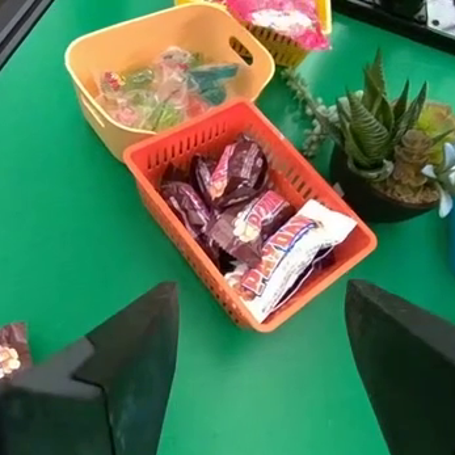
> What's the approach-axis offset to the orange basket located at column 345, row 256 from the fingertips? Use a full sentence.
Along the tool axis, the orange basket located at column 345, row 256 sits beyond the tool tip by 18.4 cm.
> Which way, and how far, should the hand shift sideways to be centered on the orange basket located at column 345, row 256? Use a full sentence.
Measured left/right from the fingertips, the orange basket located at column 345, row 256 sits 7.9 cm to the right.
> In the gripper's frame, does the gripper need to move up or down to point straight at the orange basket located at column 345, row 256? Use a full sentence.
In the gripper's frame, the vertical direction toward the orange basket located at column 345, row 256 is down.
